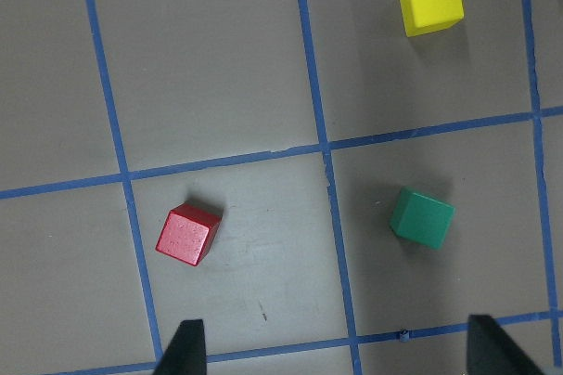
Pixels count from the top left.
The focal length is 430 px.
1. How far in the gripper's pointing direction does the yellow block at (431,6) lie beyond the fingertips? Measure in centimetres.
Around 29.6 centimetres to go.
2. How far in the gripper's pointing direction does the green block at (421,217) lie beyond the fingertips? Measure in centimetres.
Around 29.3 centimetres to go.
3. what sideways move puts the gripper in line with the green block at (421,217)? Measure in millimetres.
114 millimetres to the right.
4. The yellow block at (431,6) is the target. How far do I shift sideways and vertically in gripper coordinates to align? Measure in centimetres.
The gripper should go 11.8 centimetres to the right and 19.3 centimetres up.
